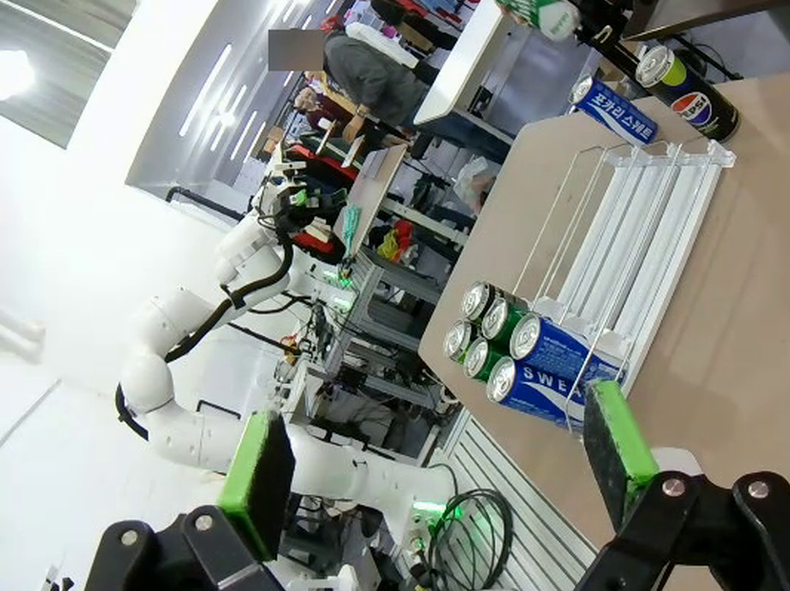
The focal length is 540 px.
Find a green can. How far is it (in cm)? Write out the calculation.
Position in the image: (483, 356)
Edge pixels: (468, 376), (491, 347)
Size in the image = √((491 − 468)² + (376 − 347)²) = 37 px
Physical size ≈ 4.5 cm
Depth = focal length × physical size / size in the image = 540 × 4.5 / 37 = 65.7 cm
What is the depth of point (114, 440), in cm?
326.7
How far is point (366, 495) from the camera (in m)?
1.01
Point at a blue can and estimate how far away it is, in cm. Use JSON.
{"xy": [593, 97], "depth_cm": 71.4}
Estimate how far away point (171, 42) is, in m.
3.87
